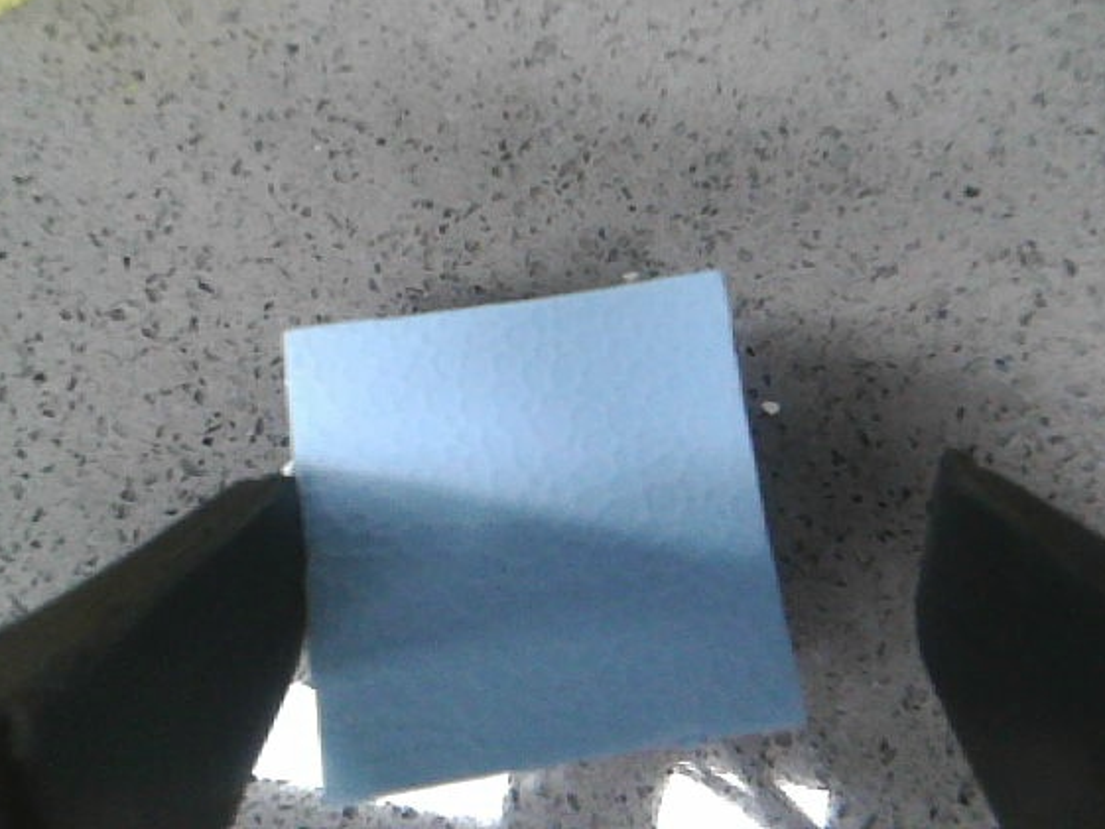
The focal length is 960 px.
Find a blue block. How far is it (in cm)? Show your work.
Location: (542, 581)
Endpoints: (492, 305), (566, 760)
Size in the image = √((566 − 492)² + (760 − 305)²) = 461 px
Real size ≈ 5.8 cm
Depth = focal length × real size ÷ size in the image = 960 × 5.8 ÷ 461 = 12.1 cm
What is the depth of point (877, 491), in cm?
18.6
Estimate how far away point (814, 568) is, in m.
0.183
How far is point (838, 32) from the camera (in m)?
0.205
